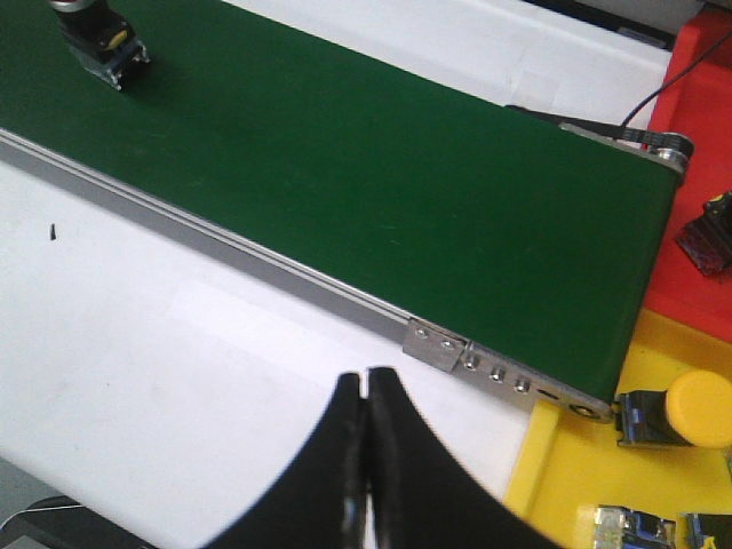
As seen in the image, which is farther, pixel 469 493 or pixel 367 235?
pixel 367 235

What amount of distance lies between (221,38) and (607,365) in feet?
1.018

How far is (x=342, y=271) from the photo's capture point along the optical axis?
1.022 feet

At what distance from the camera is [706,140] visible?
420 millimetres

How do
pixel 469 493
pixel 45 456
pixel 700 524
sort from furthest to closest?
pixel 45 456 > pixel 700 524 > pixel 469 493

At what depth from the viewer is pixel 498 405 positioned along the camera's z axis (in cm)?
35.0

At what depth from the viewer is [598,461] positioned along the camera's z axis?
336 millimetres

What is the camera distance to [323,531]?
2.51 inches

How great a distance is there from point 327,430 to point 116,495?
306 millimetres

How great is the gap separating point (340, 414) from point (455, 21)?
0.443 m

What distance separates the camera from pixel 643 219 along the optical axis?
1.050ft

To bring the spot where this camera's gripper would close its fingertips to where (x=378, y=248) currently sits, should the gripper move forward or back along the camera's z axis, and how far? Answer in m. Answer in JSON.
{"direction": "forward", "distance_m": 0.199}

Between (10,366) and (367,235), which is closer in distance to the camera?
(367,235)

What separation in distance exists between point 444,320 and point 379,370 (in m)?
0.192

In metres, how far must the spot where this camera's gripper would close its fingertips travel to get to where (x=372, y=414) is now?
0.024

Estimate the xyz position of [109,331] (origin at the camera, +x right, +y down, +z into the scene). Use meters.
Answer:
(-0.172, 0.045, 0.373)

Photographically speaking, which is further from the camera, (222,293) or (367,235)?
(222,293)

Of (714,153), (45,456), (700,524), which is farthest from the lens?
(714,153)

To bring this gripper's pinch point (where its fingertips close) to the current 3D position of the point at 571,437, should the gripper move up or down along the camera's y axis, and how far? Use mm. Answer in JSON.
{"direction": "down", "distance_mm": 74}

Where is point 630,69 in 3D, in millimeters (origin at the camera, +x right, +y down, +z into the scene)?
(206, -153, 446)

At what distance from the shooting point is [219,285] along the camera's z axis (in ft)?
1.264

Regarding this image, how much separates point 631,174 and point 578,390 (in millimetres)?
134

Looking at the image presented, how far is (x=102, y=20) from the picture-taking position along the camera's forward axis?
0.325 metres

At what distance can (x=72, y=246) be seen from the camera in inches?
15.60

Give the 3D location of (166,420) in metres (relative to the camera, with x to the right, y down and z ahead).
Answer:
(-0.127, 0.098, 0.351)

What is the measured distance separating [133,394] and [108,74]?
20.0cm

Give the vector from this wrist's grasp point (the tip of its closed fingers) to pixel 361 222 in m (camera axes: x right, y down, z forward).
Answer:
(-0.005, -0.055, 0.205)
